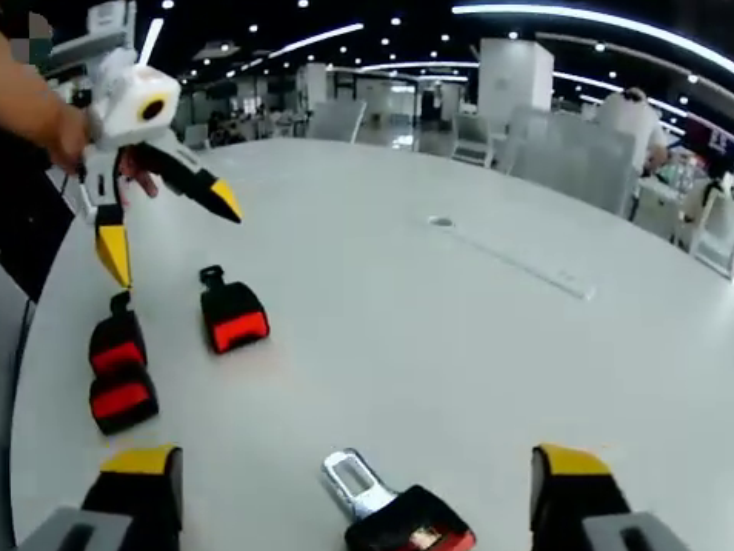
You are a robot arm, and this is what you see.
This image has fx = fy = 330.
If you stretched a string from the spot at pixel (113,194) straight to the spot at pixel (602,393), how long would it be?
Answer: 440 mm
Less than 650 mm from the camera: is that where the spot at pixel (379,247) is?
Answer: yep
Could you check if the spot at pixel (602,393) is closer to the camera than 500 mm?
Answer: yep
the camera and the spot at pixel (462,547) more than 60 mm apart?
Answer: yep
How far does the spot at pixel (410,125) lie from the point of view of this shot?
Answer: 5994 mm
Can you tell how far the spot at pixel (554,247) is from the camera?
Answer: 476 mm
